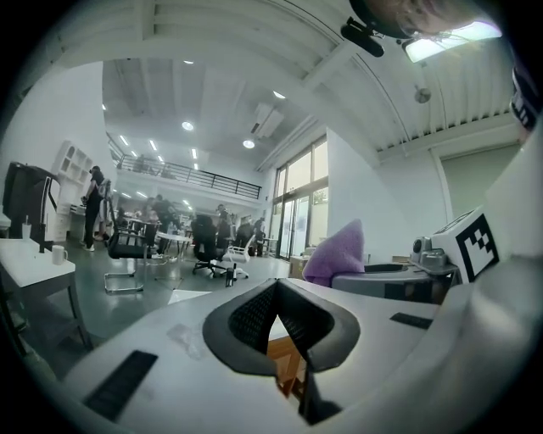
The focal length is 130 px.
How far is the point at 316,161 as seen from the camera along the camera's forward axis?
398.5 cm

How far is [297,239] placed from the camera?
13.379 feet

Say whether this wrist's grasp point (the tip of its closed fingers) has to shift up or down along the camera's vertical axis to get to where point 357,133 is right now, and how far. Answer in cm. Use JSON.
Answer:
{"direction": "up", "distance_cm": 127.5}

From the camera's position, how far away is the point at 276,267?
3351mm

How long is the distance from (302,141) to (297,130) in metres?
0.520

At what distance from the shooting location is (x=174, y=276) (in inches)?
60.04

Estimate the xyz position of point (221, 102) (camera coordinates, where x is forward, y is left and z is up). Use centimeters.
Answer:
(347.2, 182.0, 400.1)

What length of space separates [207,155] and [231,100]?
2904mm

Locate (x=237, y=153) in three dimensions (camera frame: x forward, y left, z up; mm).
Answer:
(5926, 1816, 3157)

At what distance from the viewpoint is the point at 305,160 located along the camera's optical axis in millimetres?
4516

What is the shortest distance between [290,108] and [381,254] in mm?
4783

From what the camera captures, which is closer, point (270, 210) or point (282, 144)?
point (282, 144)

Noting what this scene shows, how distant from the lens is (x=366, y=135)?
5.214 ft

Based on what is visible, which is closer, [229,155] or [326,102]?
[326,102]

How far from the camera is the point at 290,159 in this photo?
212.47 inches

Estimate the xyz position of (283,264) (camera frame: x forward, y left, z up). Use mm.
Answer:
(3754, -319, -1508)

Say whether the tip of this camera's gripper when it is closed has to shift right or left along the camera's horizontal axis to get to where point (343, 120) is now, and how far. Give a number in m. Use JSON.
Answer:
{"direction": "right", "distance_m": 0.908}

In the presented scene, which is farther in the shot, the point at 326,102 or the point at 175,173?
the point at 175,173

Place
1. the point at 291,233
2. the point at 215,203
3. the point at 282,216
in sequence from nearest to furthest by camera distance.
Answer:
the point at 291,233
the point at 282,216
the point at 215,203

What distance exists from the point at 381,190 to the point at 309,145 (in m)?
3.462

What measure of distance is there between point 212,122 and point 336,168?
197.74 inches

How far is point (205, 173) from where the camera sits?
554.8 centimetres

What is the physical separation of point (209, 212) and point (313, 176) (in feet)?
15.358

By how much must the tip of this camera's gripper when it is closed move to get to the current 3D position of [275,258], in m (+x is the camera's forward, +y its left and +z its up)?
(4.628, -0.067, -1.571)

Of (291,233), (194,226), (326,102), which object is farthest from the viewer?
(291,233)

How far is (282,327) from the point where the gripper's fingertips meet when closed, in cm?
50.8

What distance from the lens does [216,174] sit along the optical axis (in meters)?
5.793
